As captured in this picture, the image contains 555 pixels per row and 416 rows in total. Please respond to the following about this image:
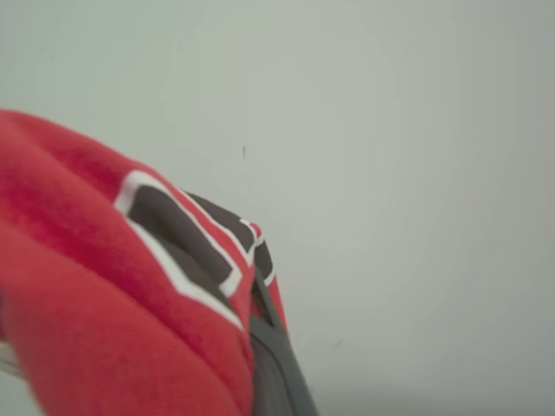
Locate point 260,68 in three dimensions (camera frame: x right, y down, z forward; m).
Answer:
(-0.021, -0.153, 0.408)

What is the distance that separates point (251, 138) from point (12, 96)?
28.5cm

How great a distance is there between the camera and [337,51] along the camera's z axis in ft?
1.344

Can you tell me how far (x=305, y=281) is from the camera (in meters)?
0.462

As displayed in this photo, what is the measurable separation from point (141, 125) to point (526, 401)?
0.659m

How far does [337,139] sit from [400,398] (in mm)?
383

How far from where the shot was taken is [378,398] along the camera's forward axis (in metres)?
0.506

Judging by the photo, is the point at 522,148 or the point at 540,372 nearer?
the point at 522,148

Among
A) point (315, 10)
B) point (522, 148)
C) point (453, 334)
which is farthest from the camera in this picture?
point (453, 334)

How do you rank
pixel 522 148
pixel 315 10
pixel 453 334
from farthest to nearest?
pixel 453 334
pixel 522 148
pixel 315 10

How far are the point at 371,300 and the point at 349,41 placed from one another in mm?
310

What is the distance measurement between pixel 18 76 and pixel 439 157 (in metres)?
0.496

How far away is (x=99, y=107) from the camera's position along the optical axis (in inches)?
15.86

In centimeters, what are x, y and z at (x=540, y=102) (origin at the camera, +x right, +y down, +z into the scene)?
(29.1, -11.7, 43.4)

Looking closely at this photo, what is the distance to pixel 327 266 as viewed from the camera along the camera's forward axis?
459mm

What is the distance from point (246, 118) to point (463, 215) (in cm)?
28.6

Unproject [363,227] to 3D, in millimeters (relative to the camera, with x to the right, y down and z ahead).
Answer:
(105, 25, 451)

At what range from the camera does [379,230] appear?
453 mm

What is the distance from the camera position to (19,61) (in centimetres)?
38.6

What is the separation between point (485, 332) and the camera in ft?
1.611

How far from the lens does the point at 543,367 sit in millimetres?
508

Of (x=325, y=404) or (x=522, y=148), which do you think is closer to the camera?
(x=522, y=148)
